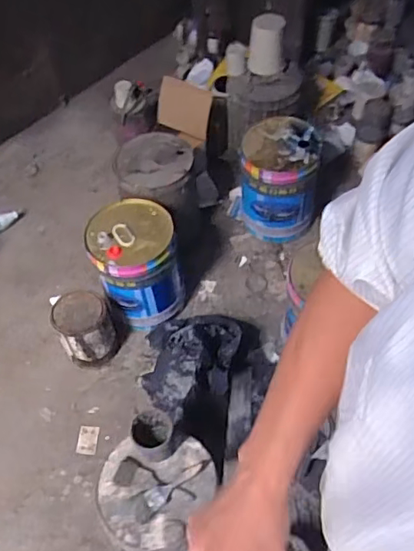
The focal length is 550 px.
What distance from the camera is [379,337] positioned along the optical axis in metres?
0.338

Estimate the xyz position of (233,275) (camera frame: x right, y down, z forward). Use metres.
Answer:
(0.088, 0.001, 1.839)

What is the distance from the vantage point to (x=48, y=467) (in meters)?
1.487

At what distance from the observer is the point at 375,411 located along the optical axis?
1.179 feet

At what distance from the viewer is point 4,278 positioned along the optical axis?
6.425 feet

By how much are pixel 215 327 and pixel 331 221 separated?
1107 mm

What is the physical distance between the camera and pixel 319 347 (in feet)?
1.574

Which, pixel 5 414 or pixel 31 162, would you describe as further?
pixel 31 162

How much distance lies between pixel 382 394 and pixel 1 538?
136.4 centimetres

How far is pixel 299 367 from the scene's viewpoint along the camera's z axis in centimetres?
48.7

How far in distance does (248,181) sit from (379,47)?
1000 millimetres

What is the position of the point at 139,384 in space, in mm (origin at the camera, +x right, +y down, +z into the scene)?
(-196, 319, 1574)

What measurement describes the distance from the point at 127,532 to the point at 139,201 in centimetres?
90.0

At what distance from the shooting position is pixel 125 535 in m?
1.077

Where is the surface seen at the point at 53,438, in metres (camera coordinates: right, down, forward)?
(-0.436, 0.465, 1.535)

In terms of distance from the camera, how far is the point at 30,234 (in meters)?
1.982

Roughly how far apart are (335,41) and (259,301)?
50.54 inches

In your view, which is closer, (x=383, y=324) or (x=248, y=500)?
(x=383, y=324)

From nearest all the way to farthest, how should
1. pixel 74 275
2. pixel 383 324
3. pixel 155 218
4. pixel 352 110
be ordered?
pixel 383 324, pixel 155 218, pixel 74 275, pixel 352 110

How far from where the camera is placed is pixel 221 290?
1.809 meters

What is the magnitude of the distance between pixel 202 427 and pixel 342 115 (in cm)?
138.2

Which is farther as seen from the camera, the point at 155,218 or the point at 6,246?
the point at 6,246

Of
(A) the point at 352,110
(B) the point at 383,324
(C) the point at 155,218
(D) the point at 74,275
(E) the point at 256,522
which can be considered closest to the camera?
(B) the point at 383,324
